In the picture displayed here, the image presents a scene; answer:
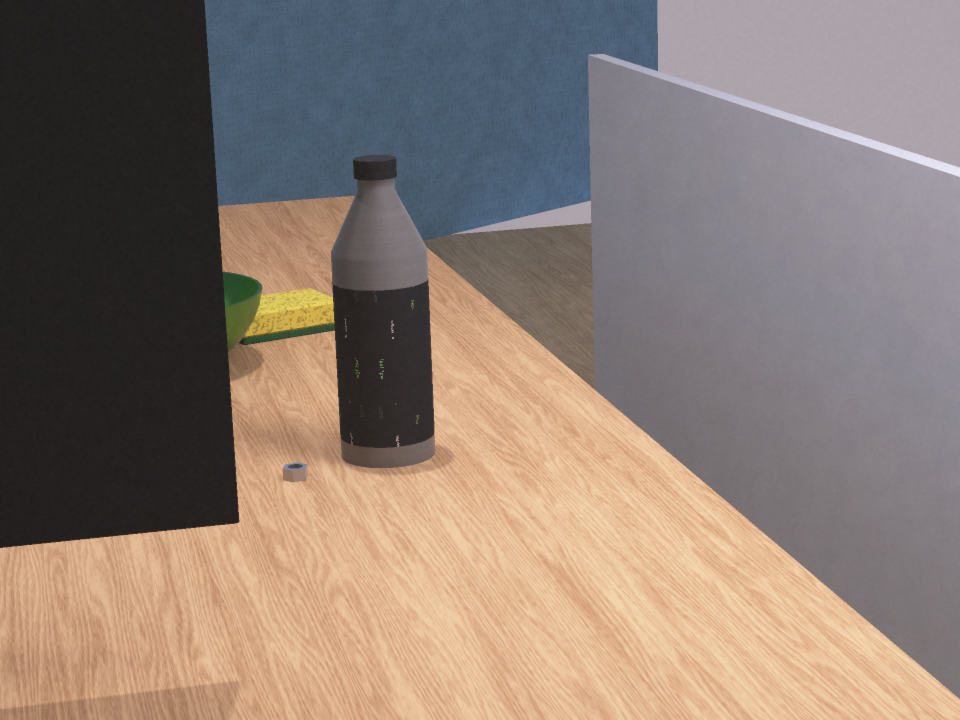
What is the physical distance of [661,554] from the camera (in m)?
1.248

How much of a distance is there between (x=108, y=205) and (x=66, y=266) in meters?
0.038

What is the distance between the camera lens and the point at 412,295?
4.640ft

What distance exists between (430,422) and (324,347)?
0.349 m

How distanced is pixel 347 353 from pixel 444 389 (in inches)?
8.63

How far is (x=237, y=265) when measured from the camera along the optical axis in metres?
2.133

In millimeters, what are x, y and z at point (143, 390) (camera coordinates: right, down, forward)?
(-175, 16, 1061)

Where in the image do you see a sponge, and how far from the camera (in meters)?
(291, 316), 1.813 meters

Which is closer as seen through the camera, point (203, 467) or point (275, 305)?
point (203, 467)

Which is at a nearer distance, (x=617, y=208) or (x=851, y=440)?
(x=851, y=440)

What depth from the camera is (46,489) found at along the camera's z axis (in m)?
1.062

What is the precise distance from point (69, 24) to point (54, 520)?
257 mm

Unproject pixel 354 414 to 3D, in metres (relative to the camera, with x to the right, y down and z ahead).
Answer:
(-0.088, 0.038, 1.434)

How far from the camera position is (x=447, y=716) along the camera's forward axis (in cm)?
103.1

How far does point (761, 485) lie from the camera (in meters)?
2.107

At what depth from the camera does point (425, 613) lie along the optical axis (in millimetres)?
1167

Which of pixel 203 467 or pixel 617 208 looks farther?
pixel 617 208

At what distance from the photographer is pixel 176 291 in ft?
3.452
